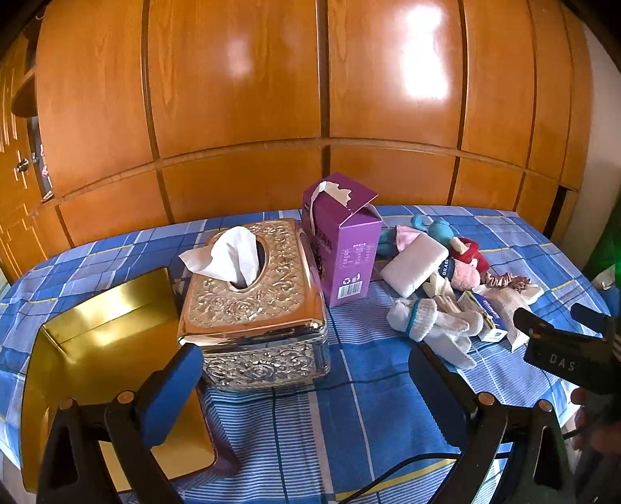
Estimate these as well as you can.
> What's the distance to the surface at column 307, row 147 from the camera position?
518 millimeters
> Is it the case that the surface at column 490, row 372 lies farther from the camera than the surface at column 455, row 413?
Yes
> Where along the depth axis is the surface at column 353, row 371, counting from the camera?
229 millimeters
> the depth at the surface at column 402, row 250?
360 millimeters
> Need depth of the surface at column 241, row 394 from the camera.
209 millimeters
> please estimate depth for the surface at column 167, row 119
413 millimeters
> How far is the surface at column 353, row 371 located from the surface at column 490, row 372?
176 millimeters
